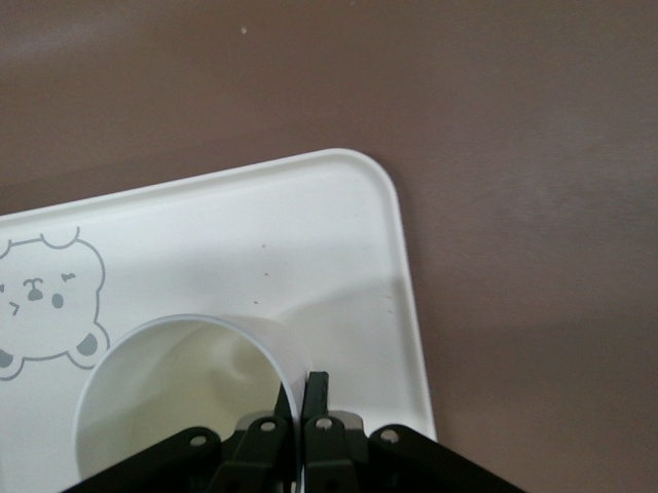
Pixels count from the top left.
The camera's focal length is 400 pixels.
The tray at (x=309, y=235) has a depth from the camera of 23 centimeters.
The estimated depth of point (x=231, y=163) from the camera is 24 centimeters.
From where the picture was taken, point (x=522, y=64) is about 21 centimeters away.
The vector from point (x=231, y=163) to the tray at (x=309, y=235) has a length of 6 centimeters.
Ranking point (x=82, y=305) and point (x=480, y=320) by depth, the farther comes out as point (x=82, y=305).
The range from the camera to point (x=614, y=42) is 21 centimeters.
